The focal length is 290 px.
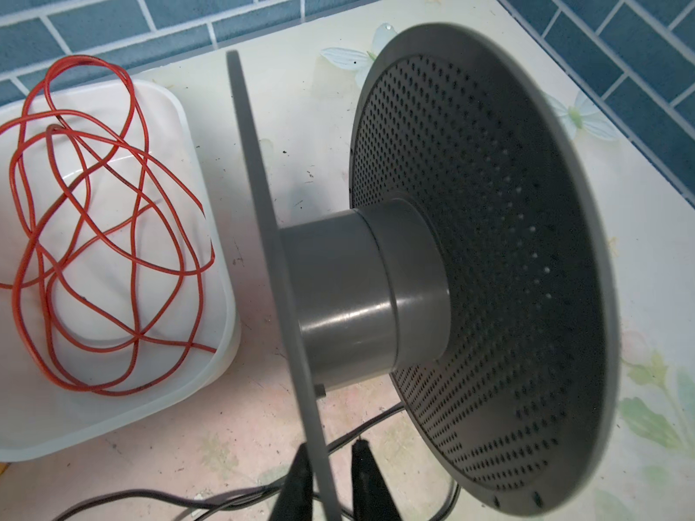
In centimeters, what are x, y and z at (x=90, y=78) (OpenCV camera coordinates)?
(-30.5, -20.0, 34.5)

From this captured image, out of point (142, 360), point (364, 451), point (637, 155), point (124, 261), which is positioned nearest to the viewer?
point (364, 451)

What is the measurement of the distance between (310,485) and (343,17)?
0.476 meters

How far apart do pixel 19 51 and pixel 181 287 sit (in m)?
0.300

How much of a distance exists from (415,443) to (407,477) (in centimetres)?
2.2

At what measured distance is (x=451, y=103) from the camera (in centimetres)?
8.8

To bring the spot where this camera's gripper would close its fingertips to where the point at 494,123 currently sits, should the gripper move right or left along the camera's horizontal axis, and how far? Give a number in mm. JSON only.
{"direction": "right", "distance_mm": 42}

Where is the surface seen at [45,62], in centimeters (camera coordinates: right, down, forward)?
(-32.6, -19.9, 31.3)

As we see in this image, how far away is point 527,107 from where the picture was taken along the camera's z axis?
2.68 inches

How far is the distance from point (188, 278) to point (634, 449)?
1.273 ft

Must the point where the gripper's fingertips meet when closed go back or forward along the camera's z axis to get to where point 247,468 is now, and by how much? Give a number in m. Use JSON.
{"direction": "forward", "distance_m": 0.110}

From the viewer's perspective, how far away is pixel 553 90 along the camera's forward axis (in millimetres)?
386

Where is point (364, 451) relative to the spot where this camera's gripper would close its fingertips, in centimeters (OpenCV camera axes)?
(1.1, -1.1, -1.5)

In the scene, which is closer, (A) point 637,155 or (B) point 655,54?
(A) point 637,155

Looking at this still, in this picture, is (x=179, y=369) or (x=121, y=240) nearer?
(x=179, y=369)

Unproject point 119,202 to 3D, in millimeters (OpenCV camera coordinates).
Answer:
(-212, -49, 263)

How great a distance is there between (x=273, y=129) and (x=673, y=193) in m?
0.433

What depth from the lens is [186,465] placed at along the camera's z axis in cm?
19.6

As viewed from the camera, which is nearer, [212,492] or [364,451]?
[364,451]

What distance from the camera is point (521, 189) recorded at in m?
0.072

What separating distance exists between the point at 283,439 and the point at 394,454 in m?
0.085

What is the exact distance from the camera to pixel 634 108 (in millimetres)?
414

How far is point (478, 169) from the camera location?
8.3cm

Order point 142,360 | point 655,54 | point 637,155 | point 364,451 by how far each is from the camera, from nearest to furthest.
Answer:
point 364,451 < point 142,360 < point 637,155 < point 655,54

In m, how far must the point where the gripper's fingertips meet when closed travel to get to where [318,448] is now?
0.040

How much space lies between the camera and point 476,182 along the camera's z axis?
0.083 metres

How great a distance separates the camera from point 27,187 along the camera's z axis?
224 millimetres
